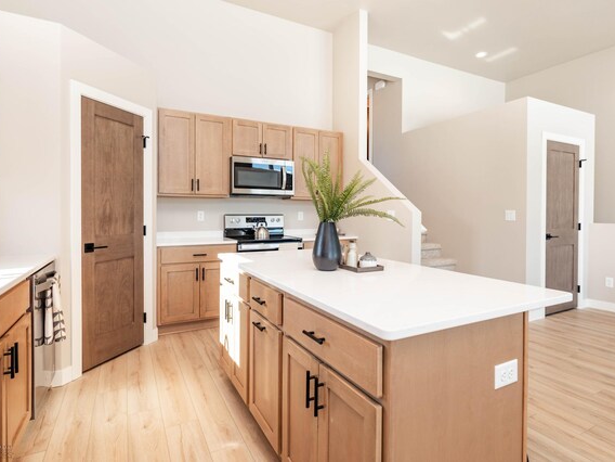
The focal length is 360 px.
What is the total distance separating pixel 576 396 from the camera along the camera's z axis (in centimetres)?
244

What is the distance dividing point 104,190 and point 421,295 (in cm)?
253

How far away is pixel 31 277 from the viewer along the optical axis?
1911mm

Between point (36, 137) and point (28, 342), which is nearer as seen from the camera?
point (28, 342)

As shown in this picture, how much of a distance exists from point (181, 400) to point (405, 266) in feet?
5.38

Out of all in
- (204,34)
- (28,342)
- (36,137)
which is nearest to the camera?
(28,342)

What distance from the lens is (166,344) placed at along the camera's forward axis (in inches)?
129

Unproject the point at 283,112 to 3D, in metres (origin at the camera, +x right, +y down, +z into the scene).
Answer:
(-0.33, -1.59, 4.80)

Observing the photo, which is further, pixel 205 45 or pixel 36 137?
pixel 205 45

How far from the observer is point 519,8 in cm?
452

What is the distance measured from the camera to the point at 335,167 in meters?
4.79

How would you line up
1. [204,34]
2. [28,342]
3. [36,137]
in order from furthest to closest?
[204,34] → [36,137] → [28,342]

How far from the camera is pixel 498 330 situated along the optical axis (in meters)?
1.25

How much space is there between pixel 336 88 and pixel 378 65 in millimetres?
1057

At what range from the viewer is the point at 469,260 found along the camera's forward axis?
4.93 m

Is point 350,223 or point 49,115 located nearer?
point 49,115

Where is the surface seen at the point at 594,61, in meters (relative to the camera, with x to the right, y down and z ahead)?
(4.33, -2.56, 5.57)

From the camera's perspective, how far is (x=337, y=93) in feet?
16.5

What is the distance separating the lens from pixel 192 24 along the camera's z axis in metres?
4.14

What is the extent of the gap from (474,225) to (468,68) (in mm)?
3193

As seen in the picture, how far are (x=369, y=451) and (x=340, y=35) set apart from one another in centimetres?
510

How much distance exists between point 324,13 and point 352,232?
9.22 ft

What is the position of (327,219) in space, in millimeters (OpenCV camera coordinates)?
(102, -59, 1860)
